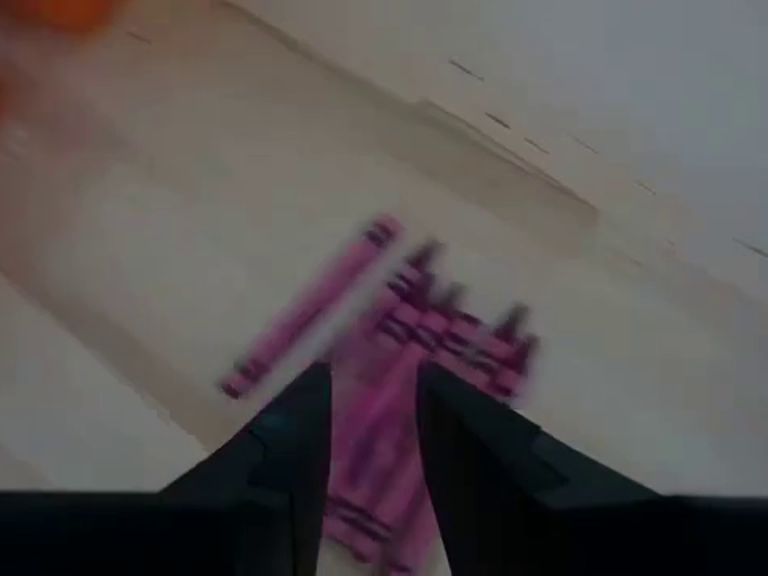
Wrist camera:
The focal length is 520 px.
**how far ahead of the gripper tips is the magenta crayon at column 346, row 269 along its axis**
7.1 centimeters.

